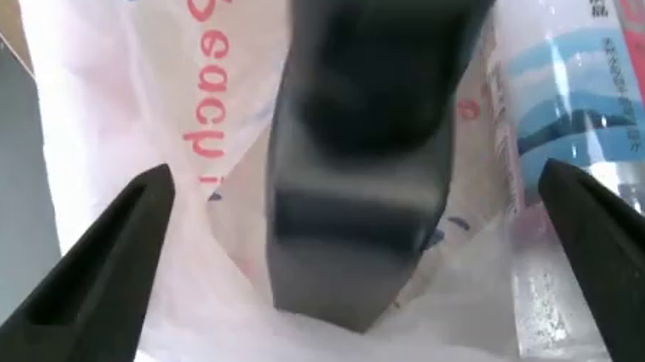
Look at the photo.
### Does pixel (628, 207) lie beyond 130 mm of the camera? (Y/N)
N.

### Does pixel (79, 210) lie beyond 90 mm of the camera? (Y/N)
Y.

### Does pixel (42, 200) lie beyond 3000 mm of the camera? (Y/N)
N.

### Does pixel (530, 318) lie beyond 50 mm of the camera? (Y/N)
Y.

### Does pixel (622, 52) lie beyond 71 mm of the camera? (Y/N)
Y.

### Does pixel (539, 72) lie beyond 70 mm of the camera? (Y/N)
Y.

